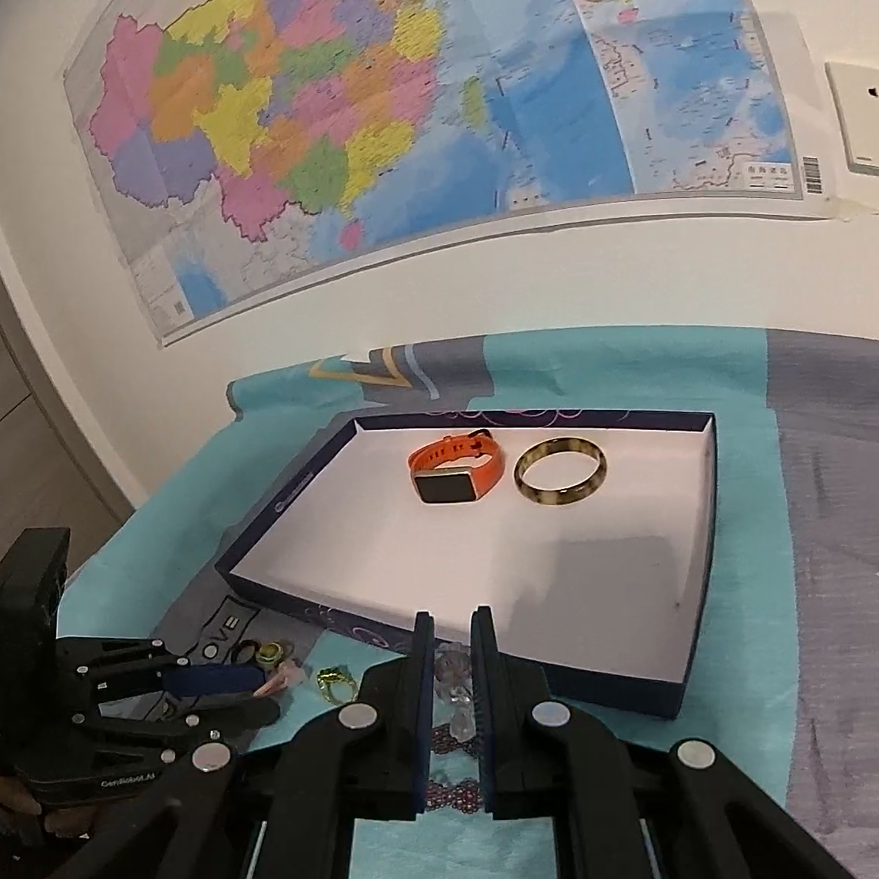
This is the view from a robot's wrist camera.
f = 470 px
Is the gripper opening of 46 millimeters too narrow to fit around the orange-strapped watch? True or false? True.
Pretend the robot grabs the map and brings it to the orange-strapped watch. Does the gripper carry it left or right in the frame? right
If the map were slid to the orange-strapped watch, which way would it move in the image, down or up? down
